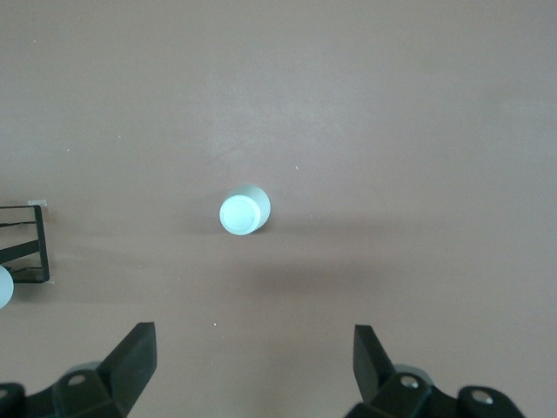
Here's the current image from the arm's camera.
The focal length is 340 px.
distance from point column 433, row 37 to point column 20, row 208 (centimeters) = 71.1
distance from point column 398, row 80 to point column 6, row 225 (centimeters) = 67.4
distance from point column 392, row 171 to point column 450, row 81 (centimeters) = 15.9
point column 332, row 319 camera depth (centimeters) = 56.5
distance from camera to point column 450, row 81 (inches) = 20.0
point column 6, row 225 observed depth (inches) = 21.8
